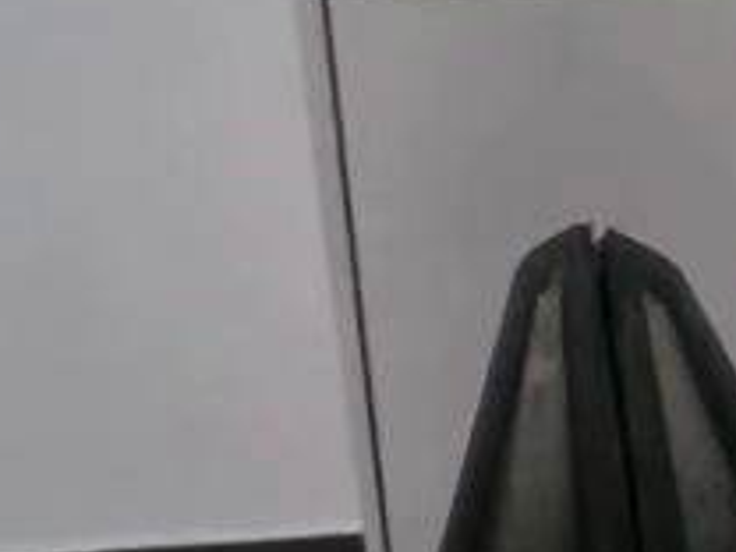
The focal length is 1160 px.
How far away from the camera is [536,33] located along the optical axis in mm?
408

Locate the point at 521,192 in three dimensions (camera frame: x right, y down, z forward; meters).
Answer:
(0.062, -0.033, 0.455)

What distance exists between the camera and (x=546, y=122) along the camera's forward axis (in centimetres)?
43.3

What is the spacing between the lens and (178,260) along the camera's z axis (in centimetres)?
87.1

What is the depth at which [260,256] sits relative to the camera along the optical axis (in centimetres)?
86.9

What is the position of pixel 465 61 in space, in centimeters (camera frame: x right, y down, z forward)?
(3.6, -7.6, 41.3)

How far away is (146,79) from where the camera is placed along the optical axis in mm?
770

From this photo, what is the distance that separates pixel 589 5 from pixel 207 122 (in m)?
0.429

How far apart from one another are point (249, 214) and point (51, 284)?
0.163 m

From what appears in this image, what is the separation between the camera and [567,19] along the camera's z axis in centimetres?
40.5

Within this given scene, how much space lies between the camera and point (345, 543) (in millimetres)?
1095

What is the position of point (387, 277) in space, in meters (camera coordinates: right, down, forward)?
(0.009, 0.001, 0.476)

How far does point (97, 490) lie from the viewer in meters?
1.052

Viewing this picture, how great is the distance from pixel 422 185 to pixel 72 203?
449mm

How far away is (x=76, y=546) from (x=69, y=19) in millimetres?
550

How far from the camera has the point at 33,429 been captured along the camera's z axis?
39.20 inches
